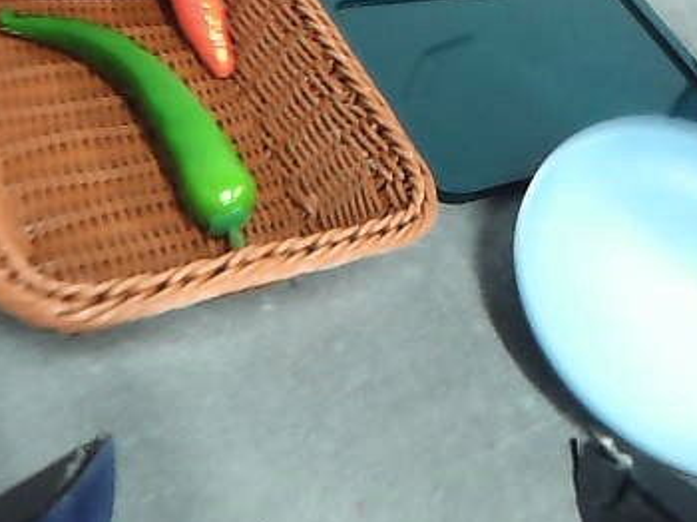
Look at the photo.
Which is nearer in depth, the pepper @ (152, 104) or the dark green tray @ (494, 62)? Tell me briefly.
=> Closer: the pepper
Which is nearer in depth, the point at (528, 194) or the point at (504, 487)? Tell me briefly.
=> Closer: the point at (504, 487)
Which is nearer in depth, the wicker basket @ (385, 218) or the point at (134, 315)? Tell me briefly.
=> Closer: the point at (134, 315)
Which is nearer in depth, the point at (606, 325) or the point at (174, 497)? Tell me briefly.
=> Closer: the point at (174, 497)
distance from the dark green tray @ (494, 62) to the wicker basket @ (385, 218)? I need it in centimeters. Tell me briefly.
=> About 22.6 cm apart.
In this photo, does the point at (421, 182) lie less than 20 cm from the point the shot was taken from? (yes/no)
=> No.
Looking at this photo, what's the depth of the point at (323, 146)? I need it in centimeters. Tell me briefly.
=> Somewhere near 42.9 cm.
